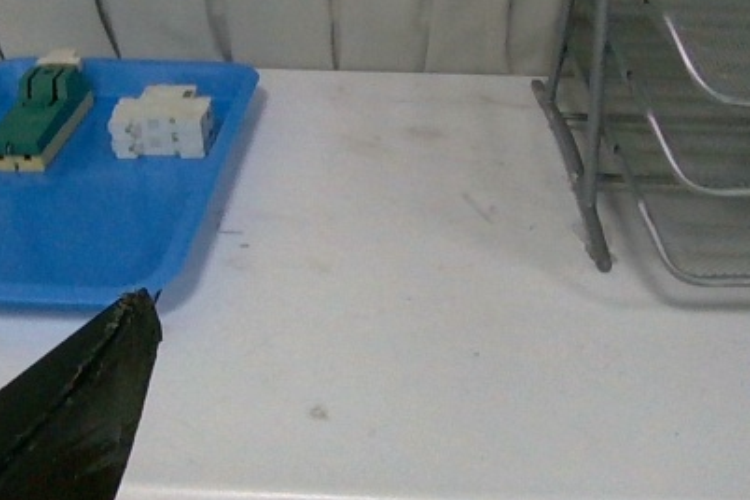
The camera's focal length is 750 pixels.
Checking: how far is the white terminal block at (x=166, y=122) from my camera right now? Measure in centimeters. 60.5 centimeters
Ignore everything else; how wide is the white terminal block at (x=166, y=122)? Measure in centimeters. 8.4 centimeters
